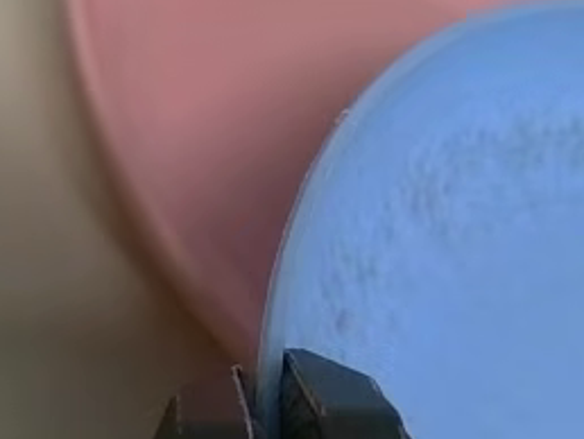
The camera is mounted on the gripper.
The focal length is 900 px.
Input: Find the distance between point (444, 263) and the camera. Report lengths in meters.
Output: 0.147 meters
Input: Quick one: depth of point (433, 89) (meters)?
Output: 0.148 meters
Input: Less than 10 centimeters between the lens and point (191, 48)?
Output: no
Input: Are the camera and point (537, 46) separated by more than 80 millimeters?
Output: yes
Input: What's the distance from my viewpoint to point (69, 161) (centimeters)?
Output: 16.4 centimeters
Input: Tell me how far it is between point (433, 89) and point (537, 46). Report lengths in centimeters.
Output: 2.6 centimeters
